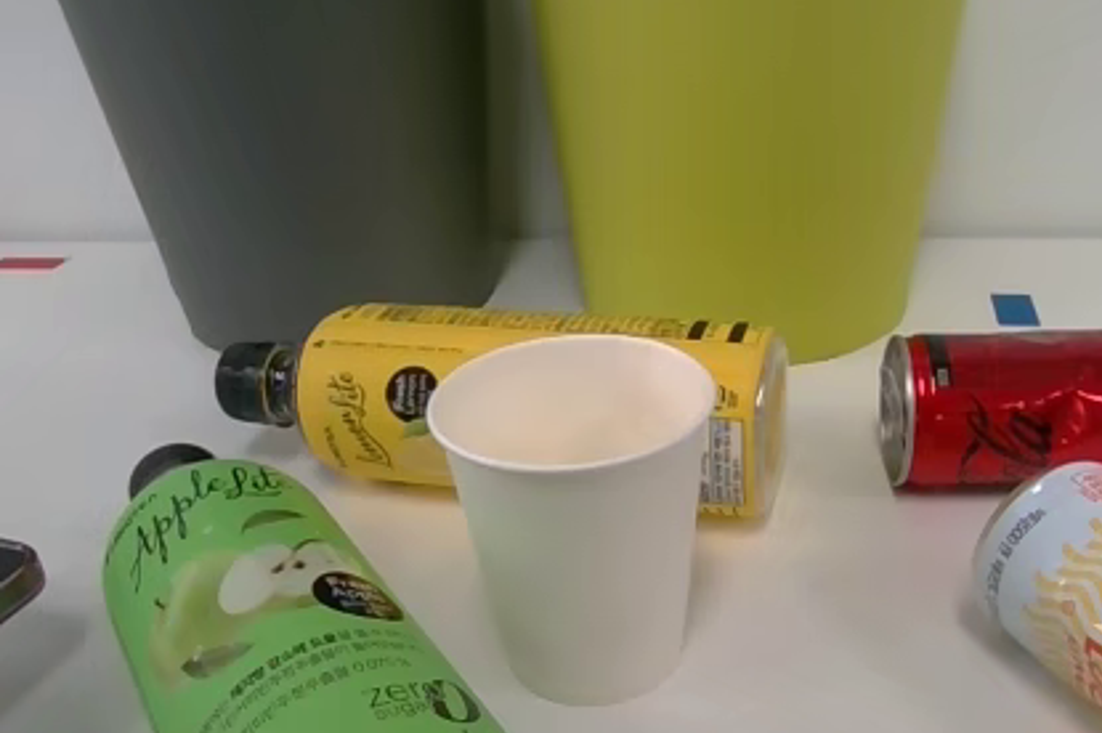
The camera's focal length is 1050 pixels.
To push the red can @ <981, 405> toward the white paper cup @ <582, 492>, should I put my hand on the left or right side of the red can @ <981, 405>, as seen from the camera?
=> right
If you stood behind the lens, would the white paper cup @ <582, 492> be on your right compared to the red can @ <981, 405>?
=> no
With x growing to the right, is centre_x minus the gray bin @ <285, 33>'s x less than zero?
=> no
